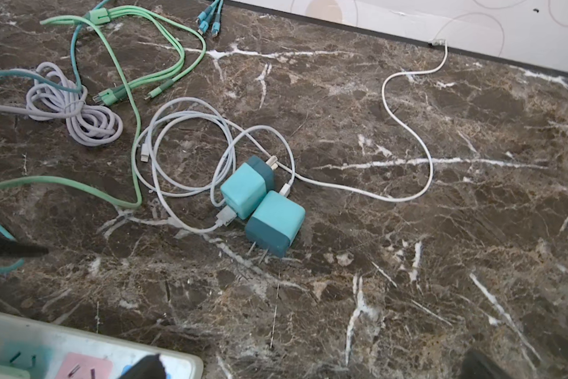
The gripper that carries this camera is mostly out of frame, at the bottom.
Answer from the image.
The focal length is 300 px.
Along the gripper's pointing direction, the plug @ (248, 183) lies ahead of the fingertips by 19 cm.
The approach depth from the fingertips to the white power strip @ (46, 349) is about 8 cm.
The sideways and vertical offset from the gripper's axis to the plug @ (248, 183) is 5 cm to the left and 3 cm down.
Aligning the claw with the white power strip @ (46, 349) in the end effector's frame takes 18 cm to the left and 10 cm down.
